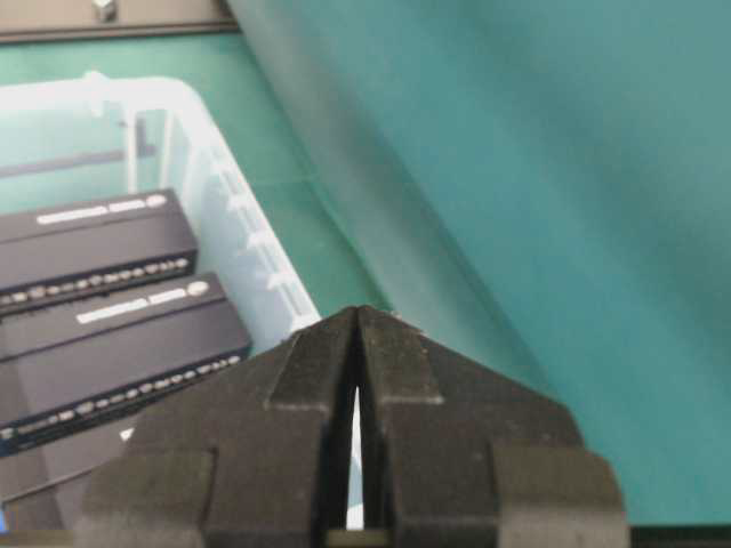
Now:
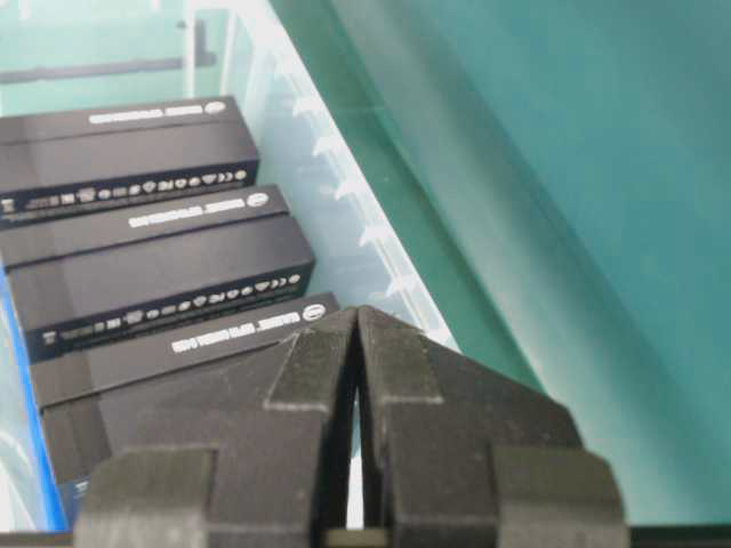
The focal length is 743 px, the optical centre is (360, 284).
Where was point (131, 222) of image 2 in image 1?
[80, 318]
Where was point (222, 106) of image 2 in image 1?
[162, 199]
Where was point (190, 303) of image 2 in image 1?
[137, 390]
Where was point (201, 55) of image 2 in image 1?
[141, 148]
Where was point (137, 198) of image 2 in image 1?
[85, 291]
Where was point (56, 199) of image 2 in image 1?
[8, 298]
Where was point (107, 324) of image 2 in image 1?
[60, 417]
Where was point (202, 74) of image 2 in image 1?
[143, 165]
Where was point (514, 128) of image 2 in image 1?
[435, 198]
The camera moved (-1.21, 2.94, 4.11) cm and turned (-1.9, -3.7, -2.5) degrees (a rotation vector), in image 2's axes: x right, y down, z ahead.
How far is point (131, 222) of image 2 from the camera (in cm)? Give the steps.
In image 1: (80, 318)
Lens distortion: small
With the camera's turn undone = (80, 318) rotated by (1.9, 3.7, 2.5) degrees = (133, 282)
Parallax in y = 282 - 222 = 60 px
Pixels from centre = 282 - 284 = -2 px
Depth = (focal length * move down - pixels from centre * move ahead) / parallax = (743 * 2.94 - (-2) * 4.11) / 60 = (2184.42 - (-8.22)) / 60 = 2192.64 / 60 = 36.5 cm
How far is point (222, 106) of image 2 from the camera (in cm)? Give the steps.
In image 1: (162, 199)
Lens distortion: small
With the camera's turn undone = (162, 199) rotated by (1.9, 3.7, 2.5) degrees = (216, 168)
Parallax in y = 168 - 106 = 62 px
Pixels from centre = 168 - 284 = -116 px
Depth = (focal length * move down - pixels from centre * move ahead) / parallax = (743 * 2.94 - (-116) * 4.11) / 62 = (2184.42 - (-476.76)) / 62 = 2661.18 / 62 = 42.9 cm
